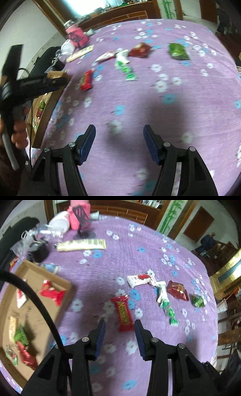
Query: Based on this photo, what's the distance between the purple floral cloth near [105, 263] and the long cream box near [82, 244]?
Result: It's about 8.9 centimetres.
Query: How far does the camera sit from the cardboard box near [64, 284]?
Result: It's about 13.9 centimetres away.
Query: Determine whether the red snack bar near [123, 313] is positioned farther from the camera than the dark red pouch near [177, 290].
Result: No.
Query: Seen from the camera, which is farther off, the long cream box near [82, 244] or point [75, 337]?
Result: The long cream box near [82, 244] is more distant.
Query: Point [77, 225] vs the green pouch near [197, 301]: is the first one nearer the camera?
Result: No.
